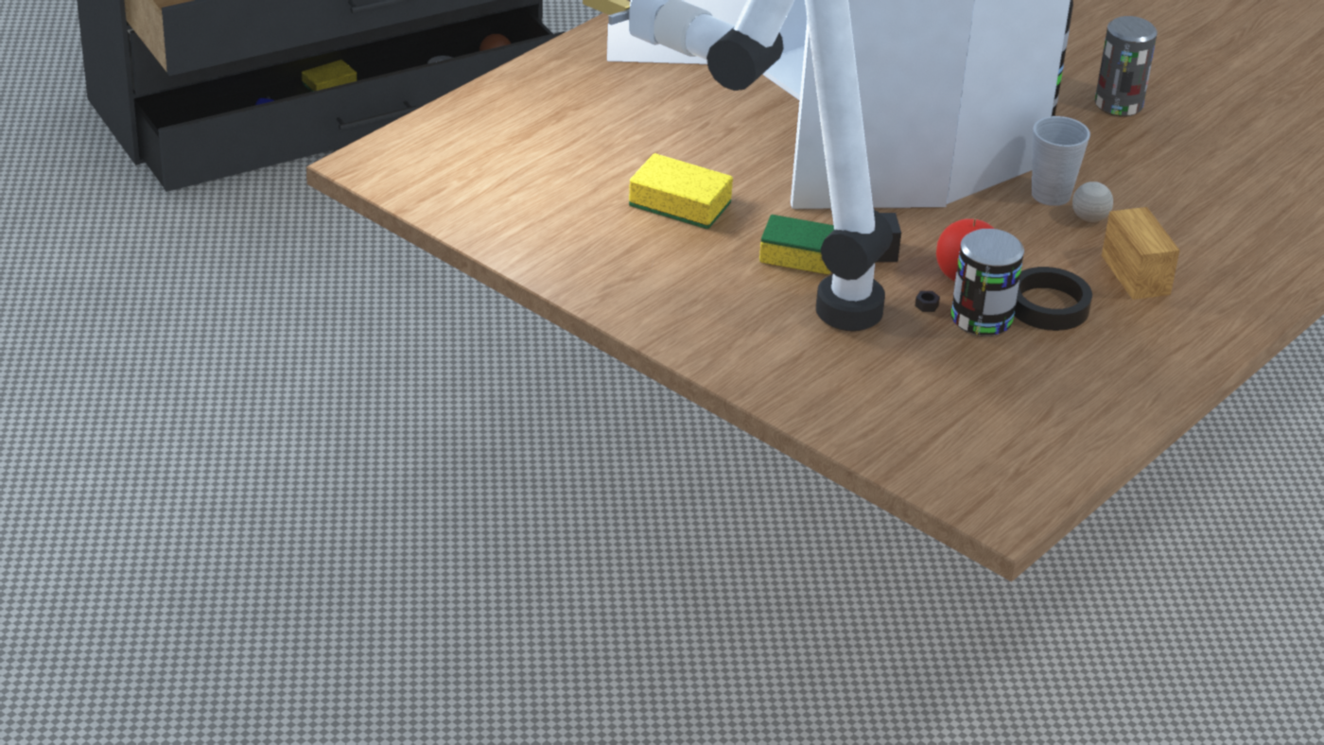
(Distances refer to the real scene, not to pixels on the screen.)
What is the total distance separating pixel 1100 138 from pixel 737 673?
103.3cm

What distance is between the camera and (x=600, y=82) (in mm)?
3407

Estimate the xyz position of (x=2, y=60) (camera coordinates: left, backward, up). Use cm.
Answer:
(136.0, -519.0, 64.4)

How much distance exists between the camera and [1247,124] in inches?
133.80

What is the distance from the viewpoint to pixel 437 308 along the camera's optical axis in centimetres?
456.9

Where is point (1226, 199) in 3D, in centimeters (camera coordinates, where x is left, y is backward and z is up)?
(-72.8, -324.6, 22.3)

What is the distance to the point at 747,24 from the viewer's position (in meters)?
2.761

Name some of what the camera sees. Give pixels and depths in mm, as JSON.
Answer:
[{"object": "ball", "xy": [1092, 201], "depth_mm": 3156}]

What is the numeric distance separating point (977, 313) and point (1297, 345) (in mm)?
1820

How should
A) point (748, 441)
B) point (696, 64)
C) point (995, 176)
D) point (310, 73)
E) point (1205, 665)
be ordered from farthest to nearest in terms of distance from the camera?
point (310, 73)
point (748, 441)
point (1205, 665)
point (696, 64)
point (995, 176)

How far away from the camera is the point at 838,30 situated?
278.6cm

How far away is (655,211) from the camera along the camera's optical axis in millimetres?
3156

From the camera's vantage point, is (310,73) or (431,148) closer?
(431,148)

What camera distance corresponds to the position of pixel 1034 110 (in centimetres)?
321.7

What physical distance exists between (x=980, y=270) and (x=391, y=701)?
1299 mm

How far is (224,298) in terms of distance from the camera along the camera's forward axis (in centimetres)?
456.4

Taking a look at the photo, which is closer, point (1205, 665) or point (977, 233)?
point (977, 233)

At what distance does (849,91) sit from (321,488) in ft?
5.309
